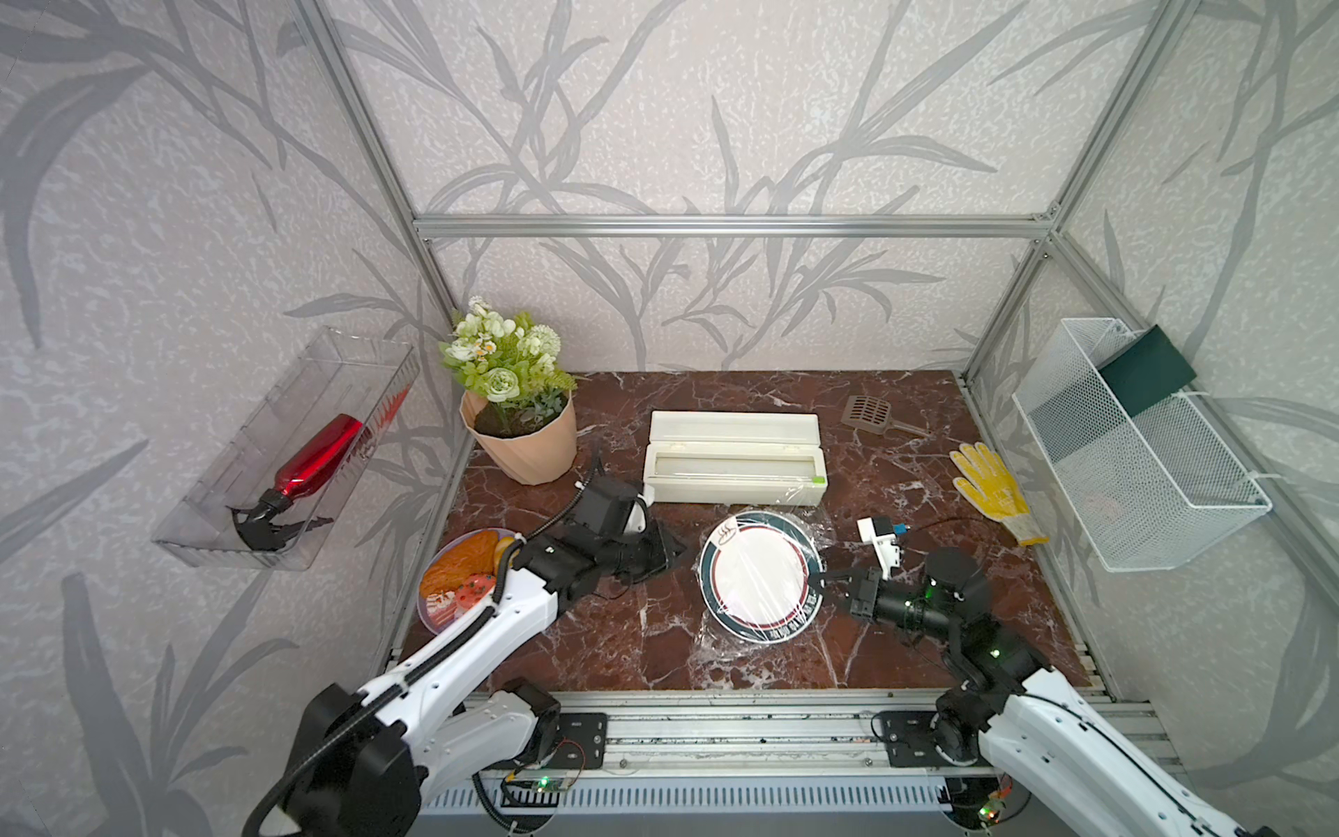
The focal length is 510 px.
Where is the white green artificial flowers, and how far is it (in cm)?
(505, 365), 85.6 cm
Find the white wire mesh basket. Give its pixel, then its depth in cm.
(1165, 494), 61.5 cm
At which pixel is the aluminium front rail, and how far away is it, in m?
(704, 732), 0.763 m
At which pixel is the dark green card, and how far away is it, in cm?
(1147, 370), 74.2 cm
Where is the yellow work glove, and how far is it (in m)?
(992, 489), 1.024 m
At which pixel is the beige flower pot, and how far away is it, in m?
(545, 455), 0.932 m
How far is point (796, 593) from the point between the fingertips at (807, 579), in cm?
2.5
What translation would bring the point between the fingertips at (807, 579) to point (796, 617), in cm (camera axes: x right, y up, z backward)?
-2.1, -4.5, 2.6
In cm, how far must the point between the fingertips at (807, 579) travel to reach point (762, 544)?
7.9
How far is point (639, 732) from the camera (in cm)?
76.7
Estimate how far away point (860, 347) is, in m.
1.223
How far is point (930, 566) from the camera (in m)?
0.610
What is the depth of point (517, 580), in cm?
54.4
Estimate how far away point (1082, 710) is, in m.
0.523
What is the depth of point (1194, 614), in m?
0.710
